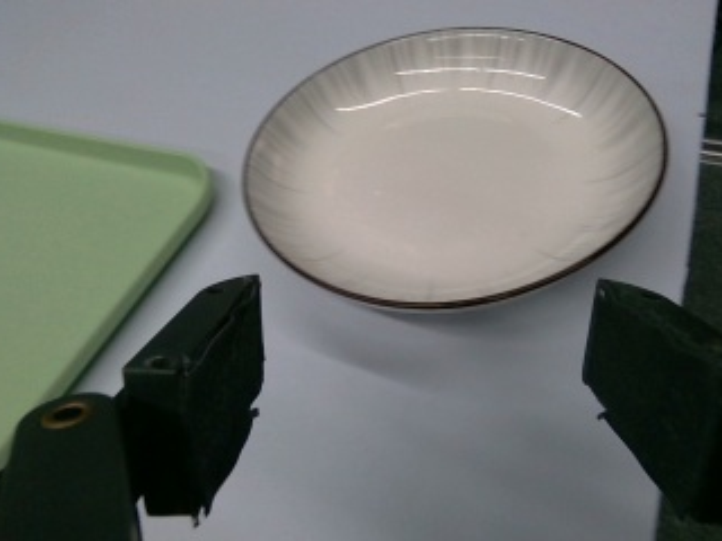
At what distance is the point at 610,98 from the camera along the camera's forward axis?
0.722ft

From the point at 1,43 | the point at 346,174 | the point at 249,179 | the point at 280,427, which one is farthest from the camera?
the point at 1,43

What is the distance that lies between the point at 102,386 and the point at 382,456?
0.395 feet

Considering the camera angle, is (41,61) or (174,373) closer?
(174,373)

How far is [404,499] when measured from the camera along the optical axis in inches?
6.39

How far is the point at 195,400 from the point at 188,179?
0.226 metres

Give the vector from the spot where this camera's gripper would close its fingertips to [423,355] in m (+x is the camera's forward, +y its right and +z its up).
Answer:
(0.078, 0.012, -0.026)

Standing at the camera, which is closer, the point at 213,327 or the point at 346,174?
the point at 213,327

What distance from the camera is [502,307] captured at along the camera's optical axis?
0.643 ft

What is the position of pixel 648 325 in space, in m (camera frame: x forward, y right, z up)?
(0.079, 0.047, -0.009)

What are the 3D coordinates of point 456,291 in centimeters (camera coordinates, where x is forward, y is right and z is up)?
(19.6, 3.9, -0.9)

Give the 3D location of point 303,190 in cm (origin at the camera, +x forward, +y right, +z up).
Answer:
(24.0, -2.8, 3.9)

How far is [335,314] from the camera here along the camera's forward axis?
0.209 metres

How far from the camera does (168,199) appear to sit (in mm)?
266

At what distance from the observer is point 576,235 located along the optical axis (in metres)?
0.200

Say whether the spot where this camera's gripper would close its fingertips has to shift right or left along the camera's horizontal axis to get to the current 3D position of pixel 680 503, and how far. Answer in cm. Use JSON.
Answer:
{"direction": "right", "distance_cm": 3.5}

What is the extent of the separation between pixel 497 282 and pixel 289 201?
102 mm

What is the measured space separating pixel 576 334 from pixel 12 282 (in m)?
0.268

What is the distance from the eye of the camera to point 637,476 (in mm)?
152

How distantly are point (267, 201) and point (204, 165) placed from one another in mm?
61

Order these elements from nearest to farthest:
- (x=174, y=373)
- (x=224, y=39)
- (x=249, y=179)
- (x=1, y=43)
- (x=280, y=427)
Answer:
(x=174, y=373)
(x=280, y=427)
(x=249, y=179)
(x=224, y=39)
(x=1, y=43)

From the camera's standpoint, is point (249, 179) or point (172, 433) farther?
point (249, 179)

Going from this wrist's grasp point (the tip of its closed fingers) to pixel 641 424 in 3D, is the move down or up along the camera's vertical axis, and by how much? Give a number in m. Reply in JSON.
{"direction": "down", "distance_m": 0.020}

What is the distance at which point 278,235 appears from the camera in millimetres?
212

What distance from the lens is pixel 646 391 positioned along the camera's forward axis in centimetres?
7.9

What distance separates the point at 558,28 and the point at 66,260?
314mm

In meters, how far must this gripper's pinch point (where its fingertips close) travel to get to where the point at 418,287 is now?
0.090
